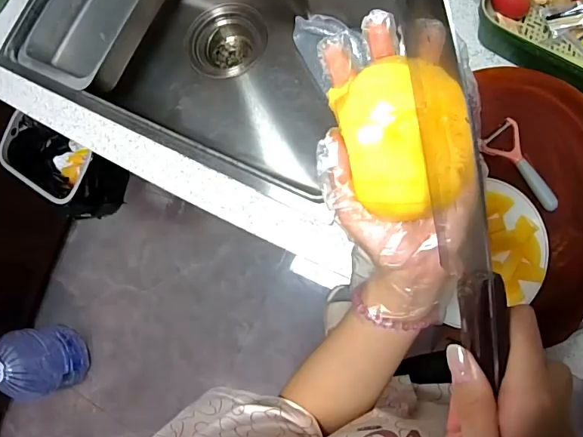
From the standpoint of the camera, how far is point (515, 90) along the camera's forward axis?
59.8cm

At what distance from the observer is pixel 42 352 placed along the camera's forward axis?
4.265 ft

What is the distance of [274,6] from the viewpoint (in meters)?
0.920

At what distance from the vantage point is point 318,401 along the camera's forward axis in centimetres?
37.6

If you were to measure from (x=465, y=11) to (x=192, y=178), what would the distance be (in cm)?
51.7

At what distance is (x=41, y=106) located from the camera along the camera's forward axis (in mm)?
751

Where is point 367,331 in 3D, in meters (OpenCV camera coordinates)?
(0.058, 0.087, 0.346)

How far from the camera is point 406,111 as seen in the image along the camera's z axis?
244 mm

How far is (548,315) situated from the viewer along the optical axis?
1.834ft

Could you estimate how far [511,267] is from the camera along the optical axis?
567mm

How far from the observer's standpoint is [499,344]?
0.192 metres

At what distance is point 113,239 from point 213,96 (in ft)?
2.744

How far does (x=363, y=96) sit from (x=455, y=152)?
0.060 m

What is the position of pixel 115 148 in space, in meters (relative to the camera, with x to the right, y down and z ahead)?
(-0.289, -0.112, 0.722)

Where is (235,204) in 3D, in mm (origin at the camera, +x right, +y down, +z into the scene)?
(-82, -21, 682)
